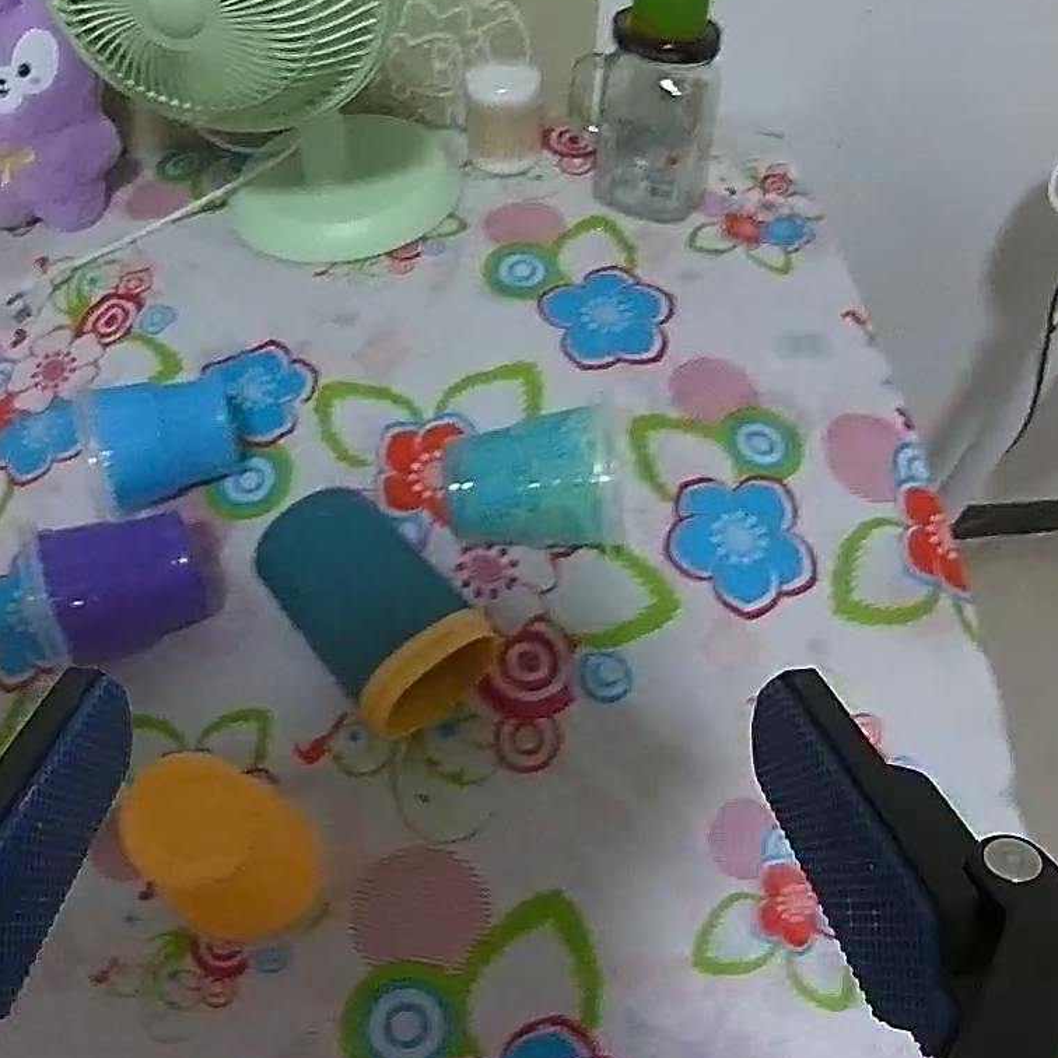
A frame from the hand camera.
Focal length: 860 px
1. Need the teal cup seen at (543,482)'s length.
(A) 13 centimetres
(B) 8 centimetres
B
2. Which is farther out, the teal cup seen at (543,482) or the purple plush toy seen at (45,142)?
(A) the purple plush toy
(B) the teal cup
A
3. How far are the purple plush toy seen at (45,142) and the teal cup seen at (543,482) from each other?
(A) 73 centimetres
(B) 47 centimetres
B
4. For my lab report, what is the width of the teal cup seen at (543,482)?
(A) 6 centimetres
(B) 10 centimetres
A
